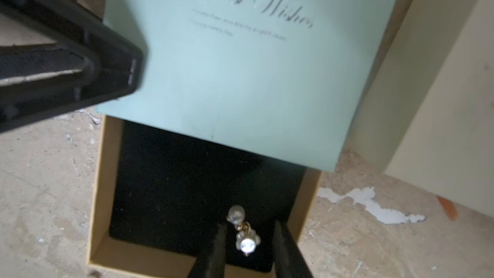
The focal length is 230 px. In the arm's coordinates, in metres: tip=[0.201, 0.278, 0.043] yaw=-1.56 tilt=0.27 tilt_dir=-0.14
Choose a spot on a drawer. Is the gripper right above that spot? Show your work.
Drawer: pixel (171, 266)
Where the gripper would land: (248, 217)
Error right in the picture ≈ -0.037 m
Error up in the picture ≈ -0.023 m
Picture right, in the arm's axes = (cos(yaw), sin(yaw)) = (cos(-1.56), sin(-1.56)) = (0.011, -1.000)
Picture up, in the arm's axes = (-sin(yaw), cos(yaw)) = (1.000, 0.011)
Move = error right · picture right + error up · picture up = -0.037 · (0.011, -1.000) + (-0.023) · (1.000, 0.011) = (-0.023, 0.037) m
Goal = tip + move = (0.201, 0.278) + (-0.023, 0.037) = (0.178, 0.315) m
Distance to move = √((-0.023)² + 0.037²) = 0.044 m
Lined up (within 0.02 m)? 0.044 ≥ 0.02, so no
